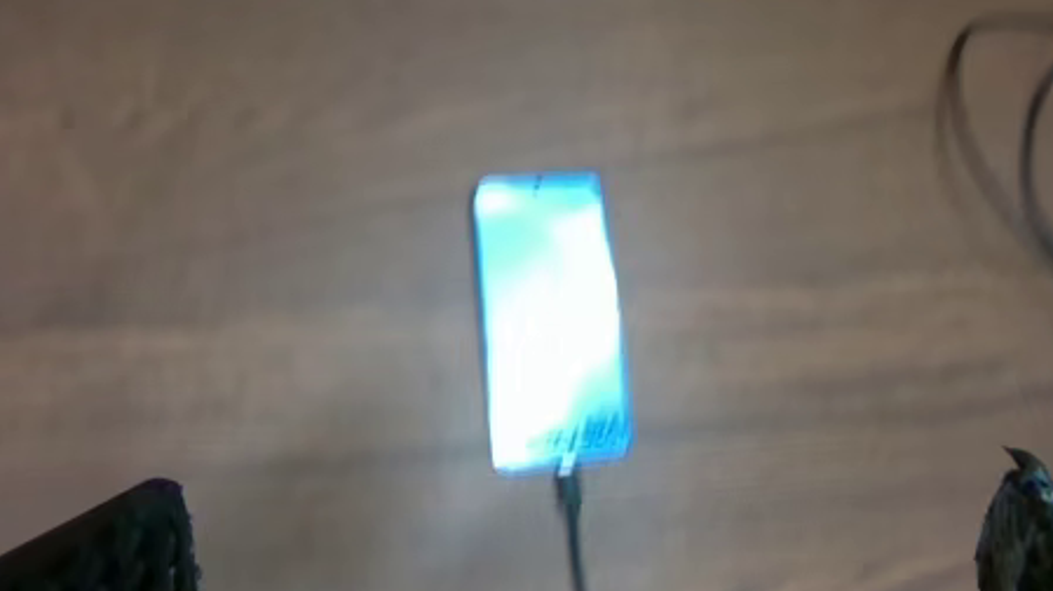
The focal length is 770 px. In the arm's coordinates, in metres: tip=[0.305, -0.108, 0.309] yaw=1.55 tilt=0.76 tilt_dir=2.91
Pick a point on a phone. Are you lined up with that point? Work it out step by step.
Phone: pixel (549, 296)
Spot straight below the gripper: (437, 483)
Error right in the picture ≈ 0.055 m
Error up in the picture ≈ 0.100 m
Picture right, in the arm's axes = (cos(yaw), sin(yaw)) = (cos(1.55), sin(1.55)) = (0.021, 1.000)
Picture up, in the arm's axes = (-sin(yaw), cos(yaw)) = (-1.000, 0.021)
Move = error right × picture right + error up × picture up = 0.055 × (0.021, 1.000) + 0.100 × (-1.000, 0.021) = (-0.099, 0.057) m
Goal = tip + move = (0.305, -0.108) + (-0.099, 0.057) = (0.206, -0.051) m
Distance to move = √((-0.099)² + 0.057²) = 0.114 m
Lined up (within 0.02 m)? 0.114 ≥ 0.02, so no
